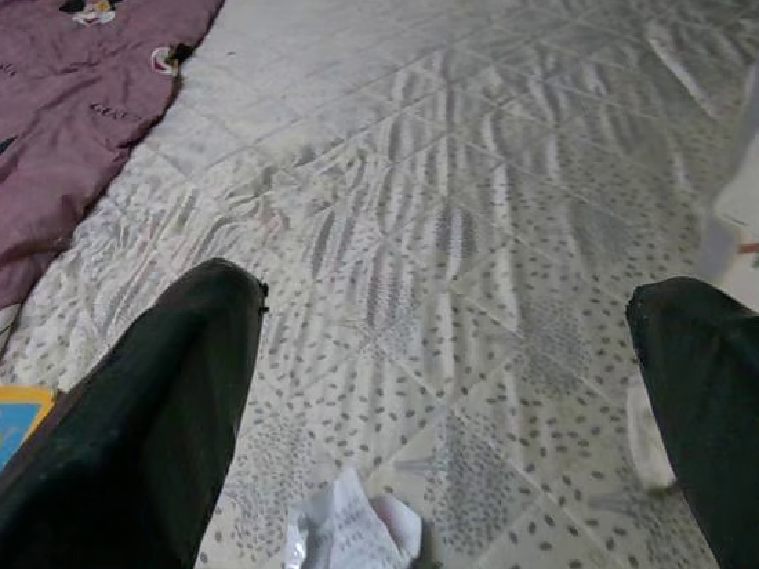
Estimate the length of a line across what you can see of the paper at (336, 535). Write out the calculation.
Physical size ≈ 9.3 cm
Edges: (286, 535), (421, 535)
Apparent size = 421 − 286 = 135 px
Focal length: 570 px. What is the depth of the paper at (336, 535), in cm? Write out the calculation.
Distance = focal length × physical size / apparent size = 570 × 9.3 / 135 = 39.3 cm
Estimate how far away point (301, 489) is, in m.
0.439
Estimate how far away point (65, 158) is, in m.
0.775
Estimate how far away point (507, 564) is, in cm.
38.7
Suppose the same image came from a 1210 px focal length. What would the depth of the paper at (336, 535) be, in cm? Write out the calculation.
Distance = focal length × physical size / apparent size = 1210 × 9.3 / 135 = 83.4 cm
